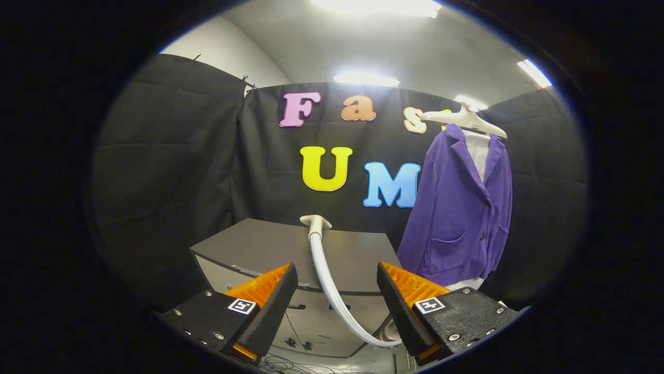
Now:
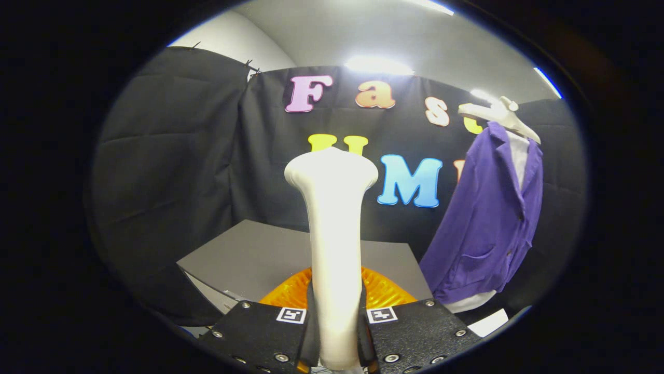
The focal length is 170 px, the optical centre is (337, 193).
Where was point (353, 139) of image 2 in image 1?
[339, 150]
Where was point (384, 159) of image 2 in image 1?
[367, 166]
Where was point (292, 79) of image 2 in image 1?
[285, 96]
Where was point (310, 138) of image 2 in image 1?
[302, 150]
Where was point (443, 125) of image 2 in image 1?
[421, 133]
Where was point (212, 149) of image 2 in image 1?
[215, 160]
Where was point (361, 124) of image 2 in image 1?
[346, 136]
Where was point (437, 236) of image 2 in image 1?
[409, 225]
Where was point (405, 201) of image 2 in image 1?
[389, 203]
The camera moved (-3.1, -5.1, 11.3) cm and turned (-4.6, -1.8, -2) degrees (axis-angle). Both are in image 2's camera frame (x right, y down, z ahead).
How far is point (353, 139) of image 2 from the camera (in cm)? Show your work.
Match in image 1: (339, 150)
Lens distortion: too large to triangulate
Estimated depth ≈ 89.2 cm
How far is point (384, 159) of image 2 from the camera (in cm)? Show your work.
Match in image 1: (367, 166)
Lens distortion: too large to triangulate
Estimated depth ≈ 89.2 cm
